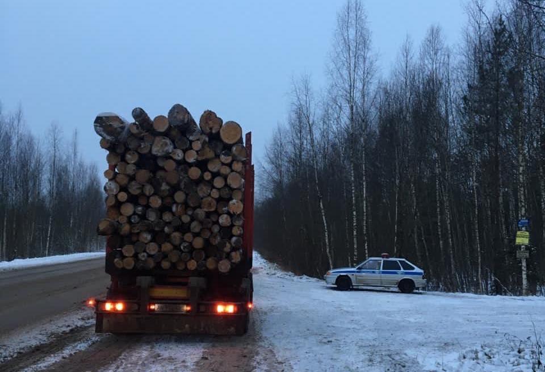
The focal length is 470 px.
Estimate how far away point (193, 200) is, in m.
7.867
